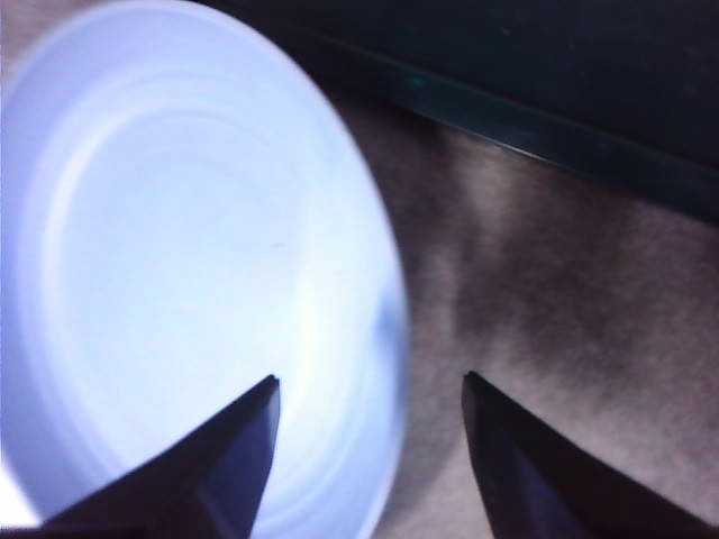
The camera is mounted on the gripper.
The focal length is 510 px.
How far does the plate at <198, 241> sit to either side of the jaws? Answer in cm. 6.0 cm left
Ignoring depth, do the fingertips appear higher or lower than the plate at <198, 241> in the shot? lower
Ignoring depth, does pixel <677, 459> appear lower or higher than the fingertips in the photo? lower
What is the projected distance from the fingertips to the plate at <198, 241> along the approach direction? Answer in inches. 2.6 in
